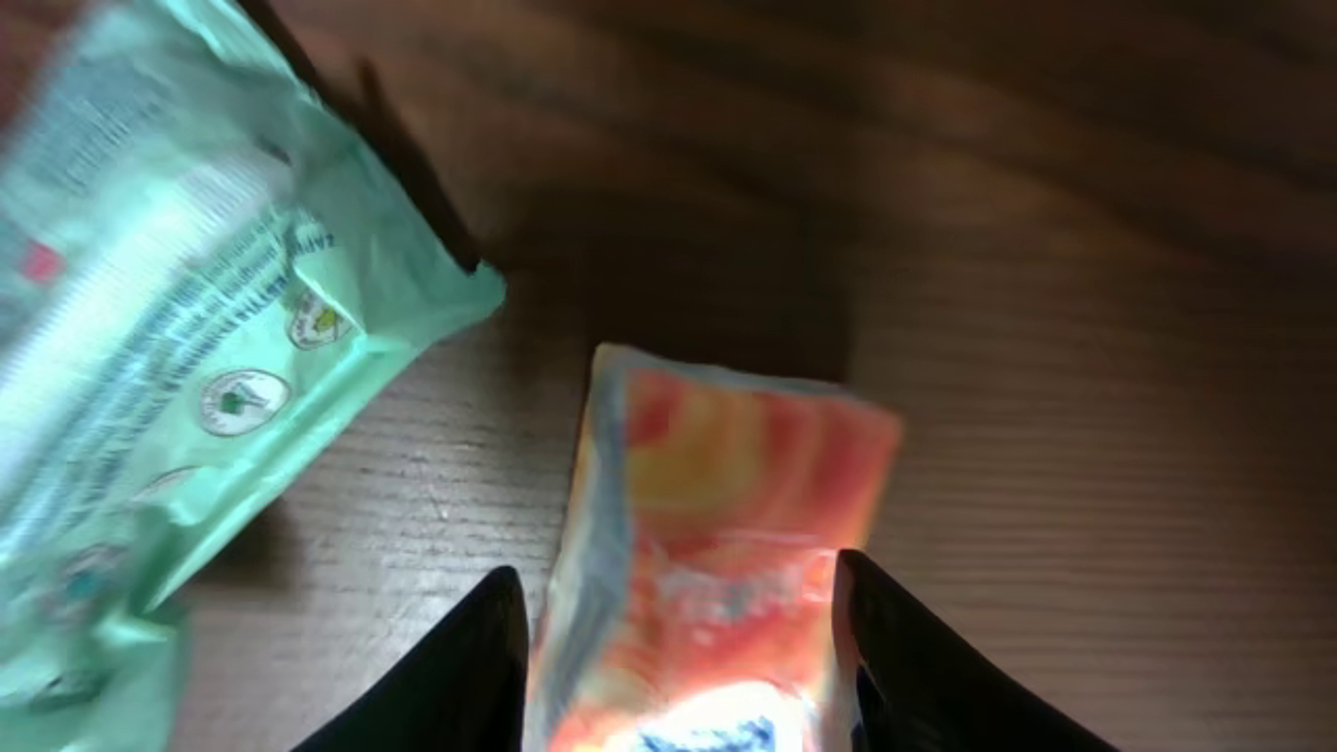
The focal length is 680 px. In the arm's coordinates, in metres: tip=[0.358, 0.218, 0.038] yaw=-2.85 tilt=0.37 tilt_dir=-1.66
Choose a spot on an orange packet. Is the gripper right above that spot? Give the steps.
Orange packet: at (732, 460)
Where the gripper would land: (644, 566)
Offset right in the image ≈ 0.015 m
Offset up in the image ≈ 0.018 m
Image right, in the arm's axes = (cos(yaw), sin(yaw)) = (cos(-2.85), sin(-2.85)) = (-0.958, -0.287)
Image up, in the arm's axes = (-sin(yaw), cos(yaw)) = (0.287, -0.958)
Move = offset right × image right + offset up × image up = 0.015 × (-0.958, -0.287) + 0.018 × (0.287, -0.958) = (-0.009, -0.022) m
Target = tip + move = (0.358, 0.218) + (-0.009, -0.022) = (0.349, 0.196) m
Distance to move = √((-0.009)² + (-0.022)²) = 0.024 m
Lined up (within 0.02 m)? 0.024 ≥ 0.02, so no
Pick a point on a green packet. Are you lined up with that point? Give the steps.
Green packet: at (235, 280)
Where the gripper would land: (644, 566)
Offset right in the image ≈ -0.058 m
Offset up in the image ≈ 0.047 m
Image right, in the arm's axes = (cos(yaw), sin(yaw)) = (cos(-2.85), sin(-2.85)) = (-0.958, -0.287)
Image up, in the arm's axes = (-sin(yaw), cos(yaw)) = (0.287, -0.958)
Move = offset right × image right + offset up × image up = -0.058 × (-0.958, -0.287) + 0.047 × (0.287, -0.958) = (0.069, -0.028) m
Target = tip + move = (0.358, 0.218) + (0.069, -0.028) = (0.427, 0.190) m
Distance to move = √(0.069² + (-0.028)²) = 0.074 m
Lined up (within 0.02 m)? 0.074 ≥ 0.02, so no
